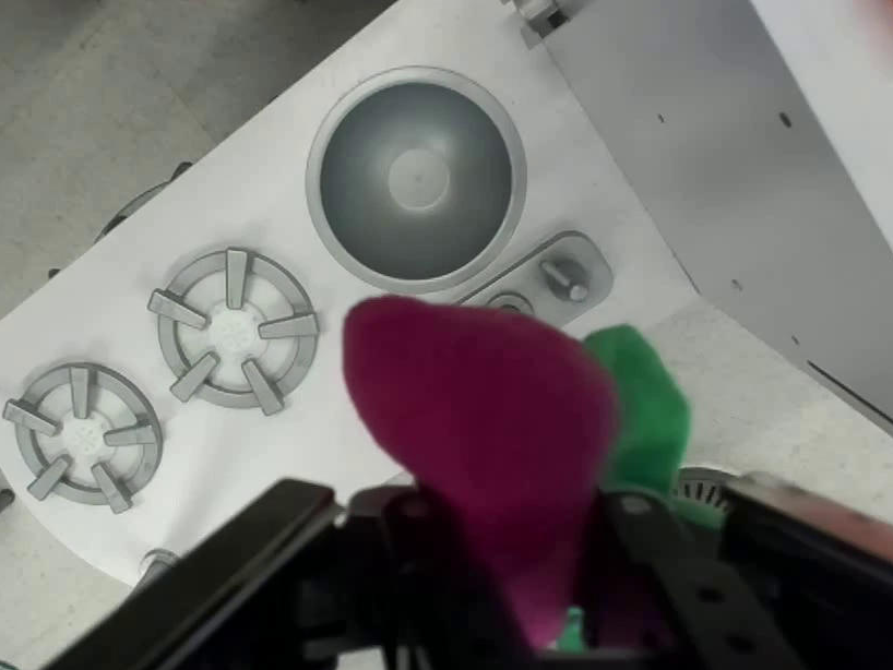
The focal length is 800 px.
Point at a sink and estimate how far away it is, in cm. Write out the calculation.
Position in the image: (418, 179)
Opposite edges: (308, 180), (525, 180)
Apparent size = 525 - 308 = 217 px
Real size: about 16.1 cm
Distance = focal length * real size / apparent size = 800 * 16.1 / 217 = 59.4 cm
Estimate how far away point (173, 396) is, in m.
0.676
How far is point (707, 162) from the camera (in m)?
0.336
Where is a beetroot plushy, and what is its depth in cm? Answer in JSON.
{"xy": [481, 404], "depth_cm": 14.8}
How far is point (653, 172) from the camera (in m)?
0.469
